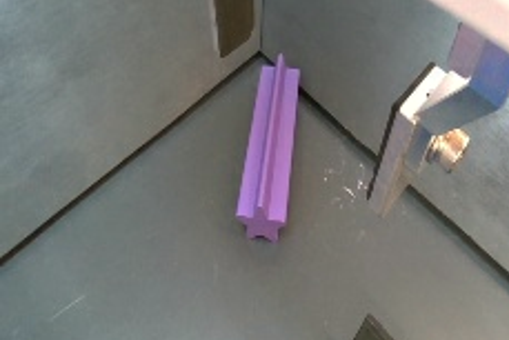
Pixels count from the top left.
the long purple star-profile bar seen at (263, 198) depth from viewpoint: 292 mm
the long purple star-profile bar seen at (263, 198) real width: 40 mm
